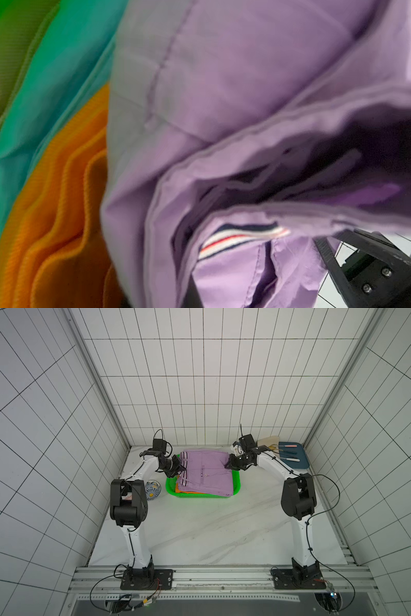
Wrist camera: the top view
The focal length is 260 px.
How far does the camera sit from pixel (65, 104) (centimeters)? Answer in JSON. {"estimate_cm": 9.4}
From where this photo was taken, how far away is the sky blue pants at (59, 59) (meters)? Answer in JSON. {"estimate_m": 0.090}
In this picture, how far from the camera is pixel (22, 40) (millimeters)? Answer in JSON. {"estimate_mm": 94}
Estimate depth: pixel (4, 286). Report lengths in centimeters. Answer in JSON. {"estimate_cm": 7.7}
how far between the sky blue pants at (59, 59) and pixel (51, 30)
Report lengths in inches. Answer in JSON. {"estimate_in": 0.5}
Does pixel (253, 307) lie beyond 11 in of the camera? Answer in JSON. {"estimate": false}
